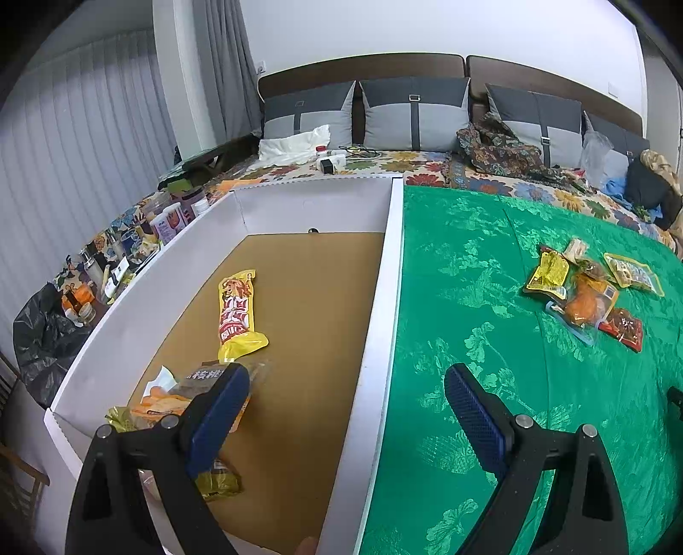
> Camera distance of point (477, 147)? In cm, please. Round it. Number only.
86
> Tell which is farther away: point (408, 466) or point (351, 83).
point (351, 83)
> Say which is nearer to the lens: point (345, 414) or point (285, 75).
point (345, 414)
